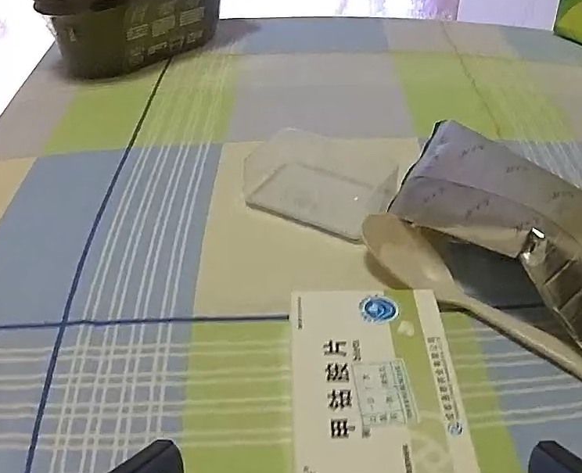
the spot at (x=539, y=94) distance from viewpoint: 19.9 inches
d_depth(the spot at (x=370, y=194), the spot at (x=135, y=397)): 4.6 inches
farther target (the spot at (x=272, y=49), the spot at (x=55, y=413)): The spot at (x=272, y=49)
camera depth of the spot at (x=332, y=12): 58.1 inches
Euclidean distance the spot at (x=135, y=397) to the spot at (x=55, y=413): 1.6 inches
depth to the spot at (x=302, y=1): 57.2 inches
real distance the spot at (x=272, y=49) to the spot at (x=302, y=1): 38.9 inches
